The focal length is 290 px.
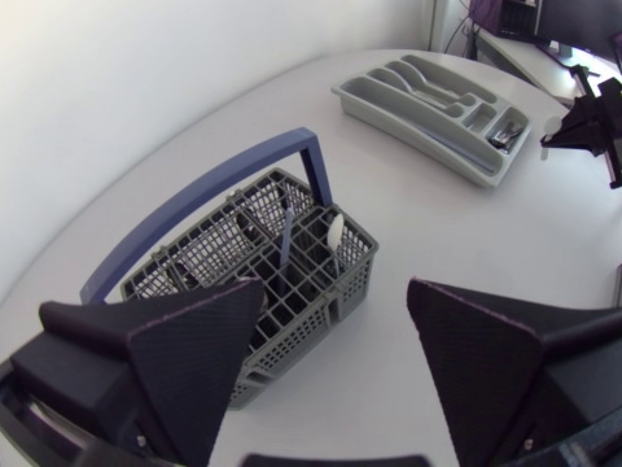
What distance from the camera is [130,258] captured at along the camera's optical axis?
0.512ft

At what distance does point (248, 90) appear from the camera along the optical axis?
667 millimetres

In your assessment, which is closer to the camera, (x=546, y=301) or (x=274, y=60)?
(x=546, y=301)

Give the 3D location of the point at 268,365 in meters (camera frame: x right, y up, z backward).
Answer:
(-0.040, -0.122, -0.252)

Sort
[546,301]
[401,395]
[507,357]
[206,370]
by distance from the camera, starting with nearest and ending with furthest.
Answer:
[507,357] → [206,370] → [401,395] → [546,301]

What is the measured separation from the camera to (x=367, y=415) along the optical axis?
26.9 cm

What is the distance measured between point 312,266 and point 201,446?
19.4cm

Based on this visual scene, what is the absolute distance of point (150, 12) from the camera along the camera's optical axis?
380 millimetres

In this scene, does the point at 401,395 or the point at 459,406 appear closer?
the point at 459,406

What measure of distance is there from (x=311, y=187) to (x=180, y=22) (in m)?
0.500

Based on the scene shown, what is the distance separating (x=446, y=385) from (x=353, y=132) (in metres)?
0.507

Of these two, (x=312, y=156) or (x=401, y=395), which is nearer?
(x=312, y=156)

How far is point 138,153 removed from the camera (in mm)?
553

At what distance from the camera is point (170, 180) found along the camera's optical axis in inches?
19.83

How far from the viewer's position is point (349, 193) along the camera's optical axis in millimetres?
440

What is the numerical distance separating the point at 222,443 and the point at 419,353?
0.819 ft

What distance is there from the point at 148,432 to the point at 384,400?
11.52 inches

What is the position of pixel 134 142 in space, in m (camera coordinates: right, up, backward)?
(-0.387, 0.188, -0.531)

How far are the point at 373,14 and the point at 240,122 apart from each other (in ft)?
2.194

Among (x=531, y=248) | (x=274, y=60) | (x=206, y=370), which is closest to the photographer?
(x=206, y=370)

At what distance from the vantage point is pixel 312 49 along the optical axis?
73.4 cm

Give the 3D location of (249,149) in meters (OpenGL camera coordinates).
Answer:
(-0.043, 0.057, -0.194)

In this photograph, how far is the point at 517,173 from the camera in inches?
16.90
